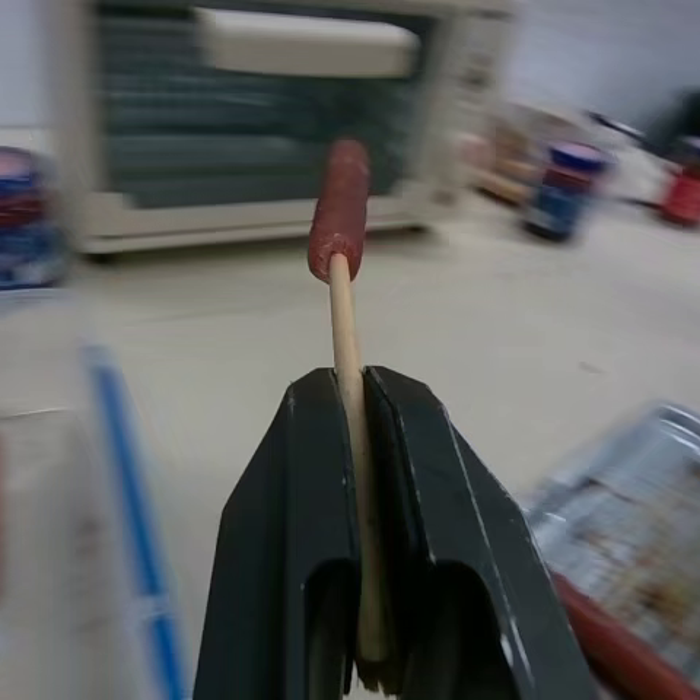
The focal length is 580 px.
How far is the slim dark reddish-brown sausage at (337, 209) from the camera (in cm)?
15.1
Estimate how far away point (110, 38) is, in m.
0.310
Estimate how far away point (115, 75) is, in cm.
32.2
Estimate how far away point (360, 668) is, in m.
0.067
